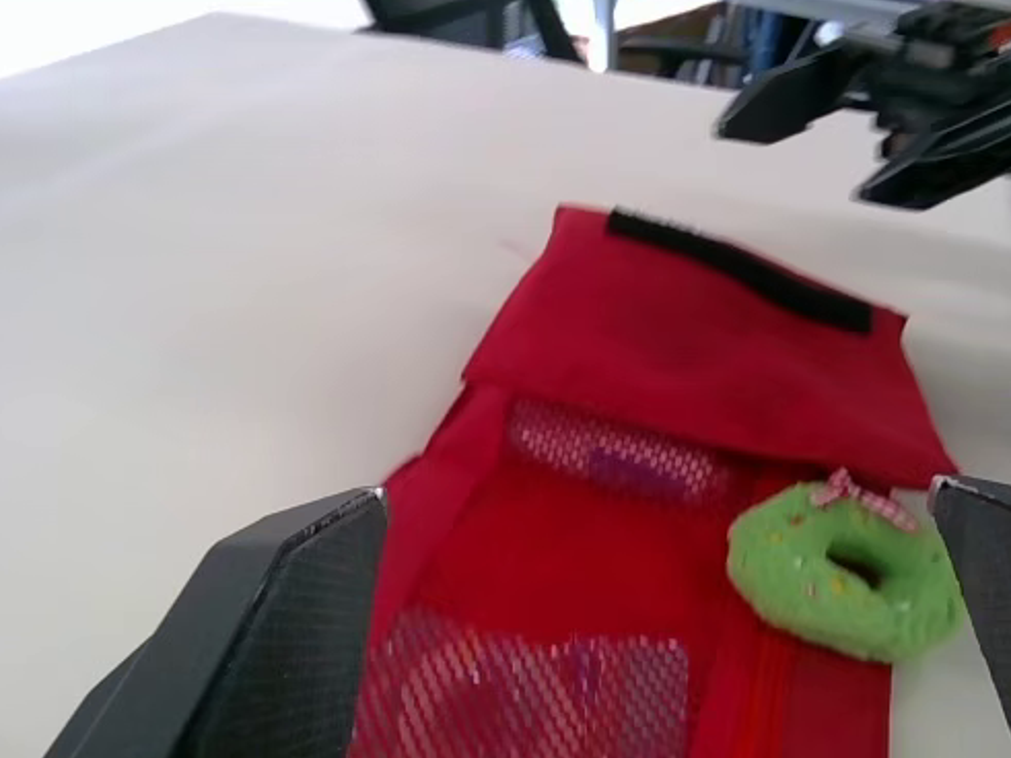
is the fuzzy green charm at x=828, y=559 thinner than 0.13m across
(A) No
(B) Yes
(B) Yes
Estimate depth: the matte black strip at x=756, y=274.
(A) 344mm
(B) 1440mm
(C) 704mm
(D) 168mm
(A) 344mm
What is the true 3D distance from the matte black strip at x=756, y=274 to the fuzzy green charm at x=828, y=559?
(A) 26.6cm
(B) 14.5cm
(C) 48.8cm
(B) 14.5cm
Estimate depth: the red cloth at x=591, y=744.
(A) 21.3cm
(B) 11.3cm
(A) 21.3cm
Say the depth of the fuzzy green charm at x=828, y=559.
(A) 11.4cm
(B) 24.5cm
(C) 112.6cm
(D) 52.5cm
(B) 24.5cm
